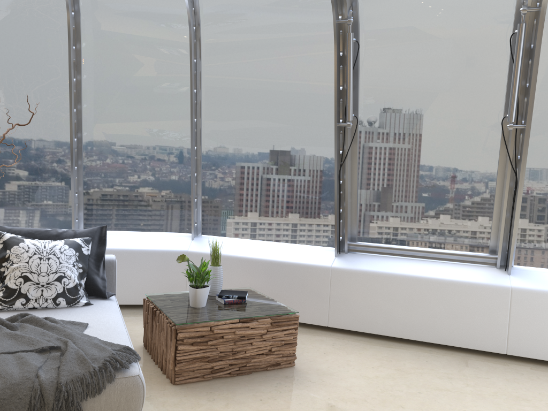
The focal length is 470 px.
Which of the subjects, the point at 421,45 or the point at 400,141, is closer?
the point at 421,45

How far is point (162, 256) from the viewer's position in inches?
195

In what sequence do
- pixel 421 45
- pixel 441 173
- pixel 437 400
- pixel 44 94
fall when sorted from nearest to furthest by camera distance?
pixel 437 400, pixel 421 45, pixel 441 173, pixel 44 94

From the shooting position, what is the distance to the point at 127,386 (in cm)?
230

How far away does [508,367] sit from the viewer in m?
3.84

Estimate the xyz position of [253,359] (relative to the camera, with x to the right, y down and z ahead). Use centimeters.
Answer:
(-15, 111, 343)

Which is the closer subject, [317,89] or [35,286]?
[35,286]

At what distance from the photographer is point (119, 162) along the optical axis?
5.08 metres

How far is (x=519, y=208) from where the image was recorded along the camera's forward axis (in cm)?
422

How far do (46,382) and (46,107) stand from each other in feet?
11.2

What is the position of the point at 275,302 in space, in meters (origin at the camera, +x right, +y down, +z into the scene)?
(0.02, 0.79, 3.87)

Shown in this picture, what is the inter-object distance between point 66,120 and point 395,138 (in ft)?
10.8

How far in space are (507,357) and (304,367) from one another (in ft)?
6.07

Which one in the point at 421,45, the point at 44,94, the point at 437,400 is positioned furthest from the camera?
the point at 44,94

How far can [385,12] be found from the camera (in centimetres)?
409

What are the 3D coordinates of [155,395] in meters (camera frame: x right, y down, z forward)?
(-0.76, 1.21, 3.02)

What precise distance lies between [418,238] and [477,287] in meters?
0.77

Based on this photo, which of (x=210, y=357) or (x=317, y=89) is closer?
(x=210, y=357)

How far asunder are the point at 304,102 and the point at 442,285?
2.13m

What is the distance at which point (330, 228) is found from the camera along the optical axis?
4.95 m

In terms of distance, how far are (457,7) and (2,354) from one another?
13.1 feet

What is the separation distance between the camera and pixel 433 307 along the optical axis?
13.7 feet

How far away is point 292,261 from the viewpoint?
463 centimetres
